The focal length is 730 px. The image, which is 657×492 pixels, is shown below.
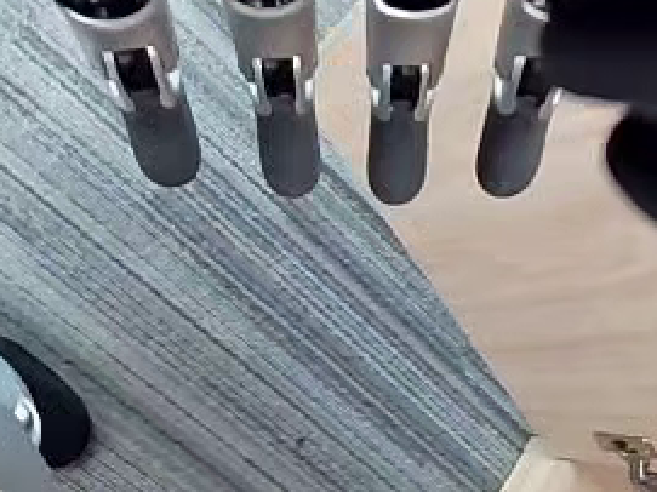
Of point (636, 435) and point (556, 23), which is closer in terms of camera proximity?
point (556, 23)

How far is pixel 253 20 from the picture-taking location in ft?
0.44

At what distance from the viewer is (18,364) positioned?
21.82 inches

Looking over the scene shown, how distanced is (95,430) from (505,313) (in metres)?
0.34

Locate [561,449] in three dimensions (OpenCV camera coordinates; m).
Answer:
(0.220, 0.191, 0.665)

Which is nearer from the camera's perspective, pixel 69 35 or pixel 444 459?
pixel 69 35

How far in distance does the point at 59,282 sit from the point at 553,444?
0.46 metres

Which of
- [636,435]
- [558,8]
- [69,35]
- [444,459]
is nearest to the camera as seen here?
[558,8]

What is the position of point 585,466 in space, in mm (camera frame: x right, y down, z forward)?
(242, 207, 661)

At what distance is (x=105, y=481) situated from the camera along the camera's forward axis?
0.58 m

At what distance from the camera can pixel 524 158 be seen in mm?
149

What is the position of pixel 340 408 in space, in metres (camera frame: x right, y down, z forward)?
(0.012, 0.148, 0.659)

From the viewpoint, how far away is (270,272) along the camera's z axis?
65.3cm

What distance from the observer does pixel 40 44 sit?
2.003 feet

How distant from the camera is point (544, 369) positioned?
599 mm

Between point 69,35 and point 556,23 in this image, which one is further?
point 69,35

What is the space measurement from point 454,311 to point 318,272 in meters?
0.13

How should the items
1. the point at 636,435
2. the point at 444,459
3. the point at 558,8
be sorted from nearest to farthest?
the point at 558,8 → the point at 636,435 → the point at 444,459

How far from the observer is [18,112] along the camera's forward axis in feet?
1.96

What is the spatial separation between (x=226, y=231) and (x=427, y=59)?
0.51 m

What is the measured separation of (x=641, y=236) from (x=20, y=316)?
44.7cm

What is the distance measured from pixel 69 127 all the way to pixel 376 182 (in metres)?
0.48

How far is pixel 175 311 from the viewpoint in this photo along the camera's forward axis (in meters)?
0.62
